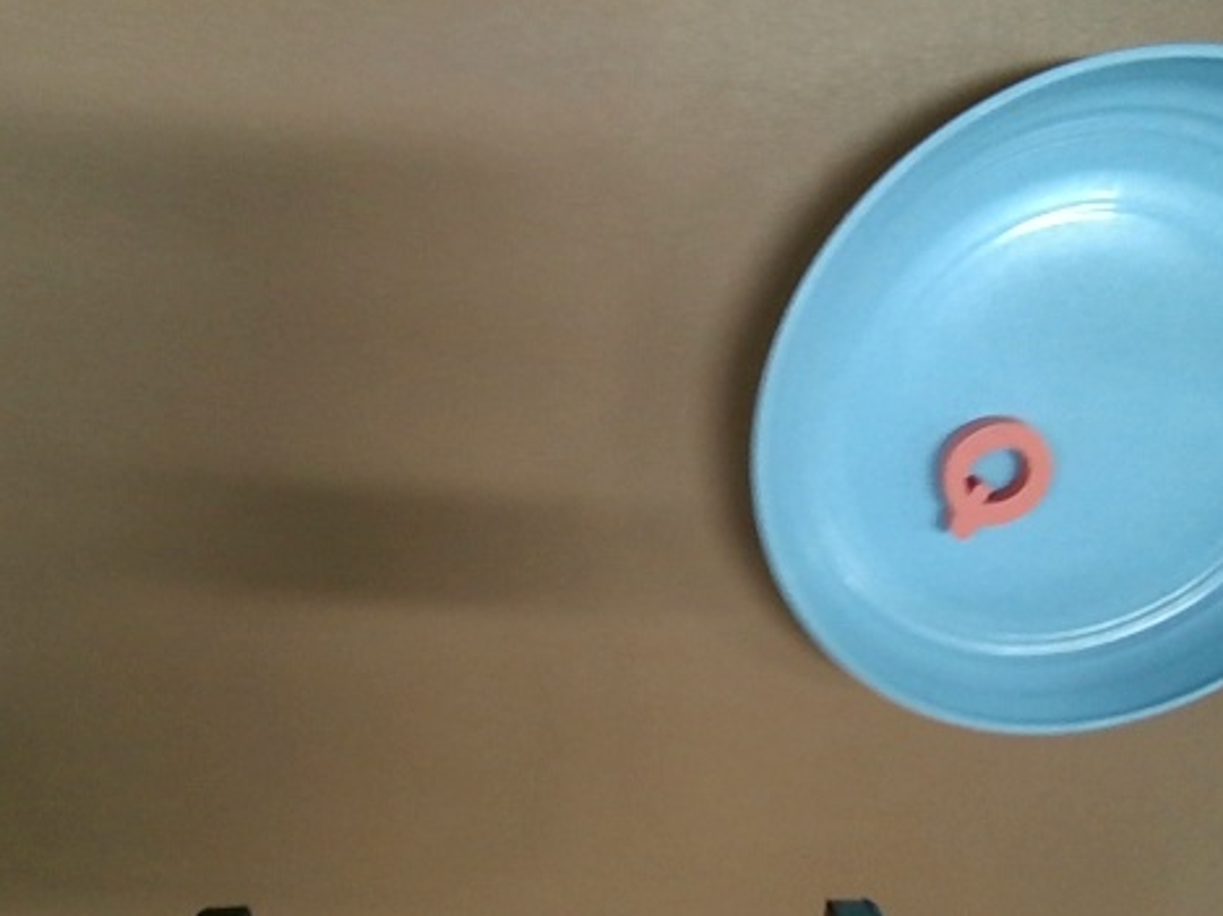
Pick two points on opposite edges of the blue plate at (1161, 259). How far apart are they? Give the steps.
Actual span ≈ 19.6 cm
Edges: (1095, 58), (1095, 726)
Span in the image = 726 − 58 = 668 px
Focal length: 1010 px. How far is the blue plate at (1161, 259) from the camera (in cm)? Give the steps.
Depth = focal length × actual span ÷ span in the image = 1010 × 19.6 ÷ 668 = 29.6 cm
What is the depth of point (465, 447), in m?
0.301
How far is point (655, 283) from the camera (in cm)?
28.3
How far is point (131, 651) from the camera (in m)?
0.326
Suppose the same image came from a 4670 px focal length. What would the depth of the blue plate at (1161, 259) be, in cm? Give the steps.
Depth = focal length × actual span ÷ span in the image = 4670 × 19.6 ÷ 668 = 137.0 cm
